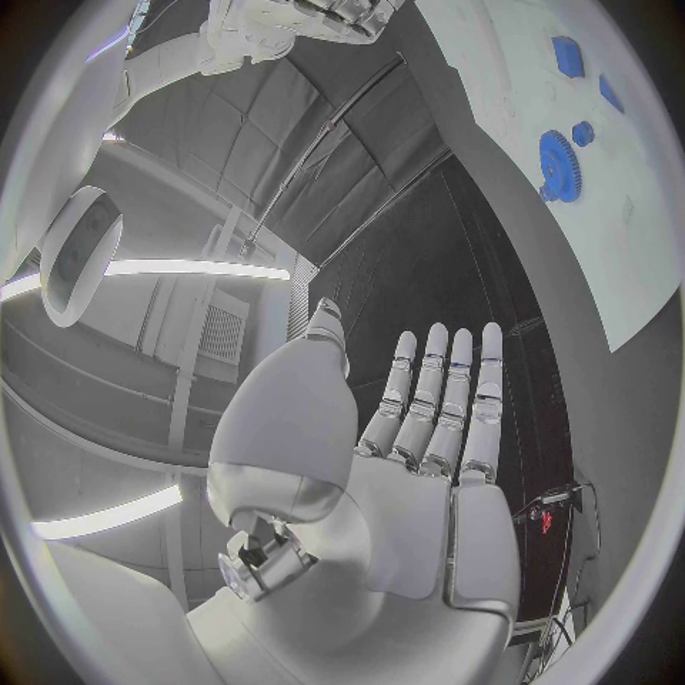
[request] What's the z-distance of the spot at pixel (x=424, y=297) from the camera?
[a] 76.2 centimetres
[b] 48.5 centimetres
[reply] a
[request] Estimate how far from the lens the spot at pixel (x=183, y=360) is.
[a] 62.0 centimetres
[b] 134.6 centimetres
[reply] b
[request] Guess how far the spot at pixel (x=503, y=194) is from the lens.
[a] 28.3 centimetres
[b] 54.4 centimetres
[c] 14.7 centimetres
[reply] a
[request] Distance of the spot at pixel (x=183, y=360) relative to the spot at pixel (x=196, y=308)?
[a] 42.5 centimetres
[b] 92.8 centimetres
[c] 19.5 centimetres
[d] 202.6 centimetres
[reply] a
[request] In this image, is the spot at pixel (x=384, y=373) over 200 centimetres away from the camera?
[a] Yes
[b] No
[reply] b
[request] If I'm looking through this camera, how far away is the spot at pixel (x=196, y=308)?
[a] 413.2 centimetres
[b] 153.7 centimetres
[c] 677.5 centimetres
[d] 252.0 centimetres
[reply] b
